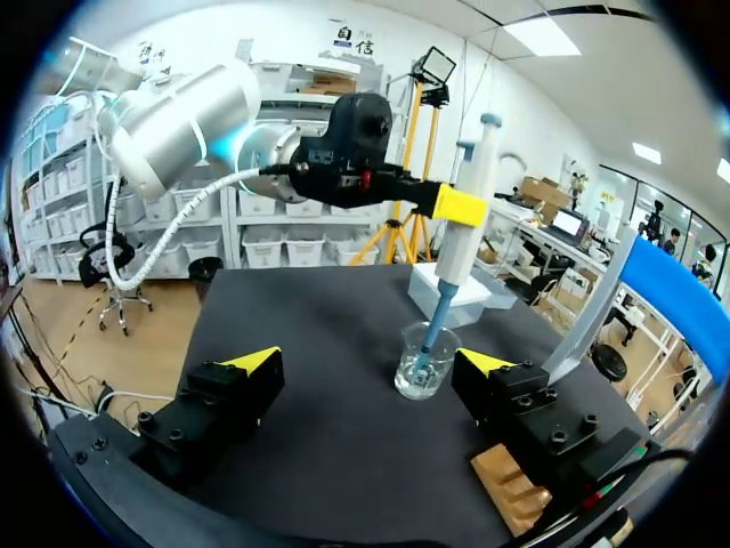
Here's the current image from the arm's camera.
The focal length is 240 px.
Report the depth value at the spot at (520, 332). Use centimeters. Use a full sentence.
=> The spot at (520, 332) appears at a camera distance of 40 centimeters.
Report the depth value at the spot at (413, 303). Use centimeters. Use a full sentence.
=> The spot at (413, 303) appears at a camera distance of 46 centimeters.
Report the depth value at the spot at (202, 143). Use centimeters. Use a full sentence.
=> The spot at (202, 143) appears at a camera distance of 18 centimeters.
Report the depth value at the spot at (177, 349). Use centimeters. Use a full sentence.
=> The spot at (177, 349) appears at a camera distance of 100 centimeters.
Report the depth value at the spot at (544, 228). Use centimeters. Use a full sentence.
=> The spot at (544, 228) appears at a camera distance of 158 centimeters.
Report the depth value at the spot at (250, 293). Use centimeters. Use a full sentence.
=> The spot at (250, 293) appears at a camera distance of 41 centimeters.
